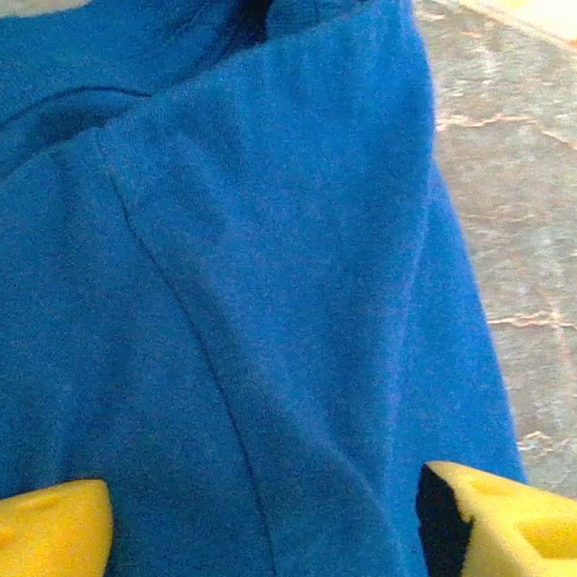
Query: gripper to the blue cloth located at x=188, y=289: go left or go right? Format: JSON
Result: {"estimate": "left"}
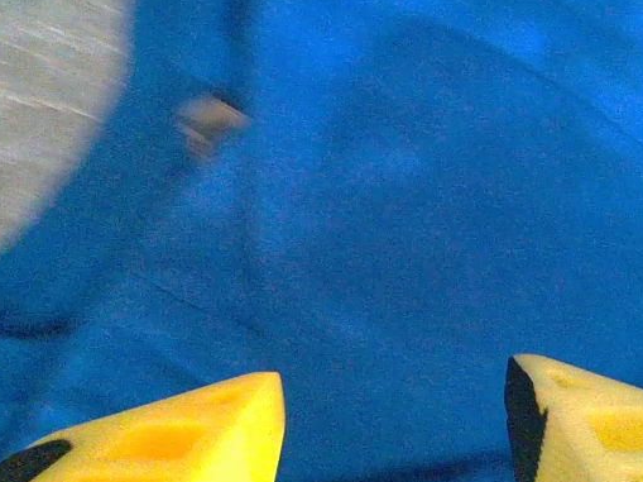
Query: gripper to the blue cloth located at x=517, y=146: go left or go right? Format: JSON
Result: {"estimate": "right"}
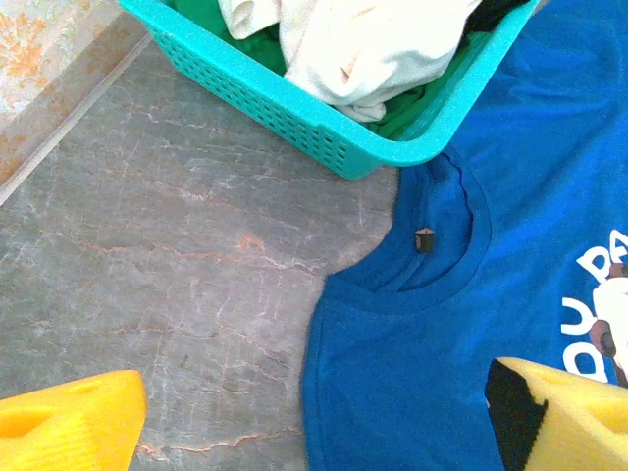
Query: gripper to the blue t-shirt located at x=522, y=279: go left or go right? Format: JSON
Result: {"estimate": "right"}
